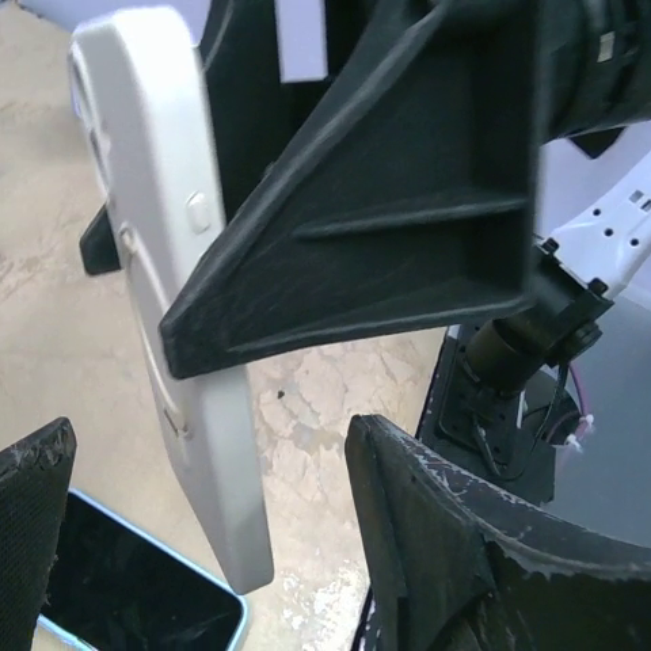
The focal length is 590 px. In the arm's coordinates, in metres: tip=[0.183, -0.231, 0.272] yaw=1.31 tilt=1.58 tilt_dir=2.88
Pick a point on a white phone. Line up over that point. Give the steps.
White phone: at (134, 57)
Spot straight below the gripper: (222, 429)
Error right in the image ~ -0.033 m
Error up in the image ~ 0.018 m
Image right, in the arm's axes = (cos(yaw), sin(yaw)) = (cos(1.31), sin(1.31)) = (0.258, 0.966)
Image up, in the arm's axes = (-sin(yaw), cos(yaw)) = (-0.966, 0.258)
Move = error right * image right + error up * image up = -0.033 * (0.258, 0.966) + 0.018 * (-0.966, 0.258) = (-0.026, -0.027) m
Target = tip + move = (0.183, -0.231) + (-0.026, -0.027) = (0.157, -0.258) m
Length of the move = sqrt((-0.026)**2 + (-0.027)**2) = 0.037 m
Lined up to begin with (within 0.02 m)? 0.037 >= 0.02, so no
